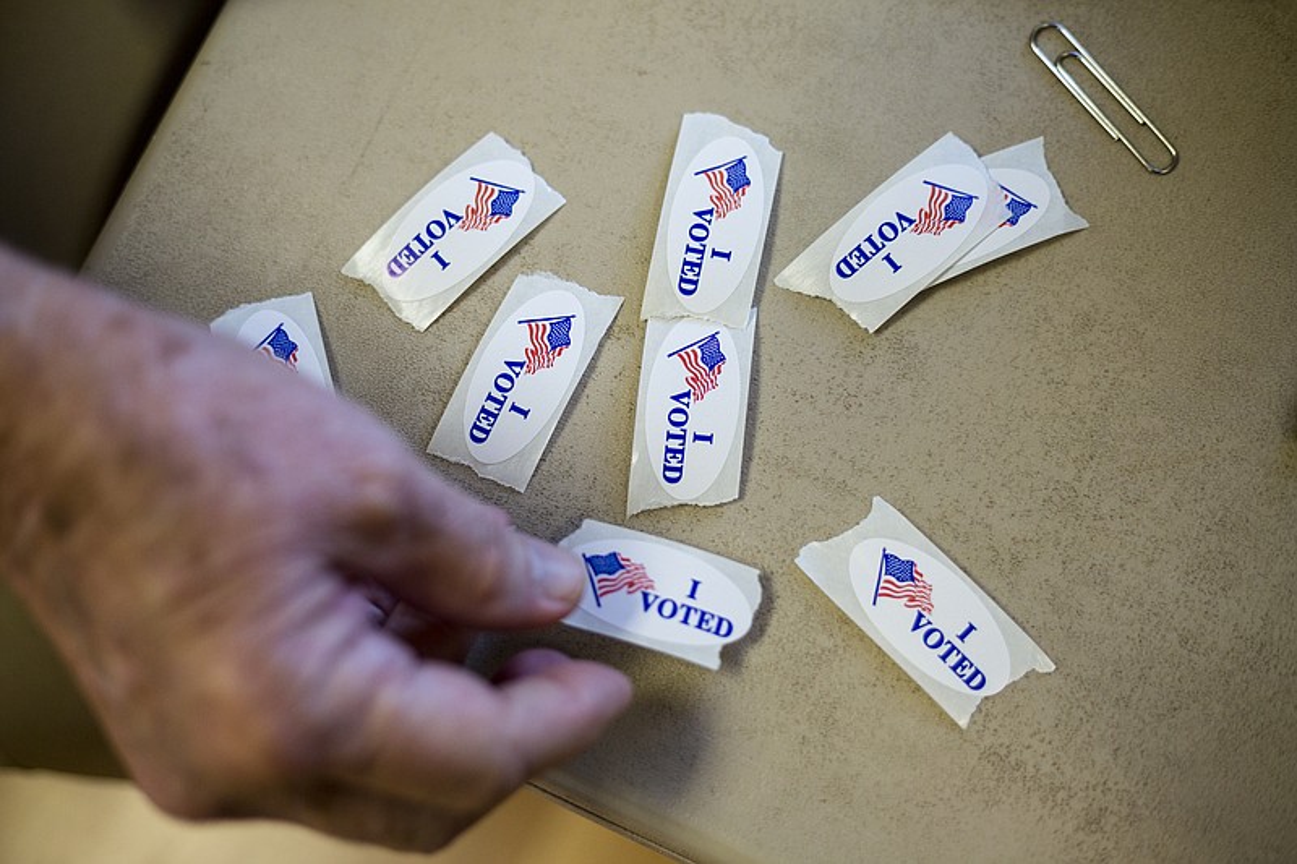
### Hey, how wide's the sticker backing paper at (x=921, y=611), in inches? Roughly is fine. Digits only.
1

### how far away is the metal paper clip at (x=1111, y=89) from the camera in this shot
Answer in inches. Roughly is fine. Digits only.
13

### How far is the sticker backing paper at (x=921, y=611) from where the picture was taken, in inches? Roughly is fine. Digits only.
12

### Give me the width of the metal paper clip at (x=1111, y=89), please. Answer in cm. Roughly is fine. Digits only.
1

